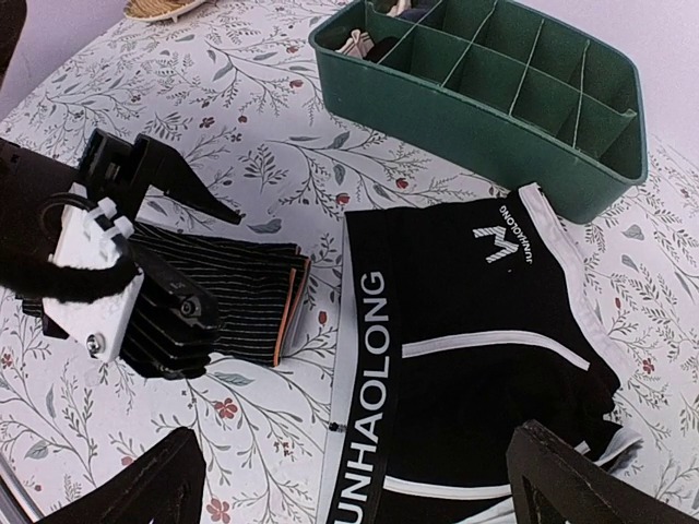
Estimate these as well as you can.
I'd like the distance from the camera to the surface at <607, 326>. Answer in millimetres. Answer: It's 257 millimetres away.
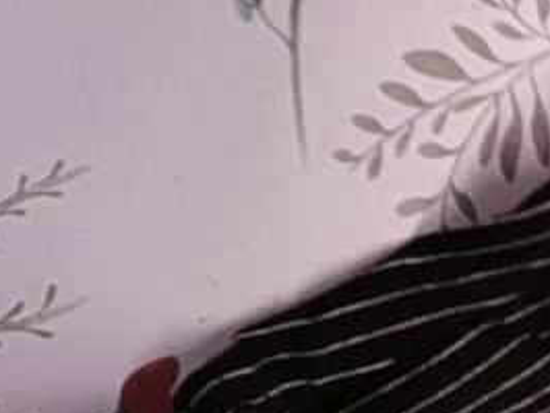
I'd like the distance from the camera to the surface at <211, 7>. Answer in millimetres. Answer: It's 105 millimetres away.
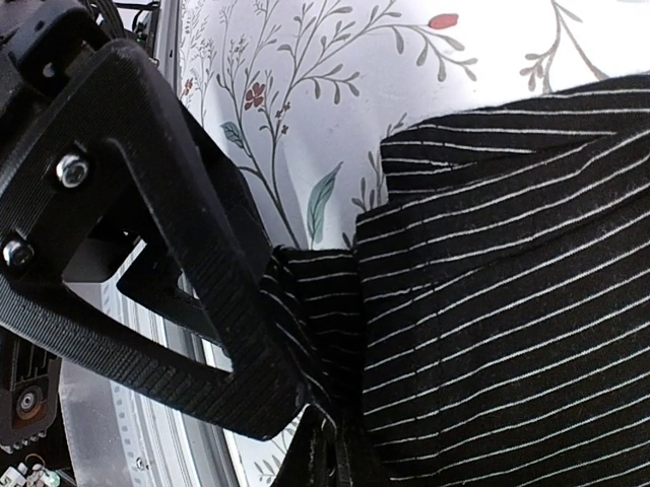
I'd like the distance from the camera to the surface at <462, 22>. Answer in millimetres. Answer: It's 93 millimetres away.
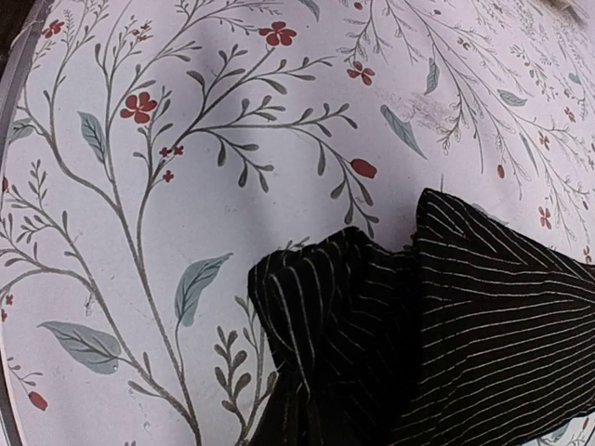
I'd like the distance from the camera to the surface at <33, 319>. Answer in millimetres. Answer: It's 82 millimetres away.
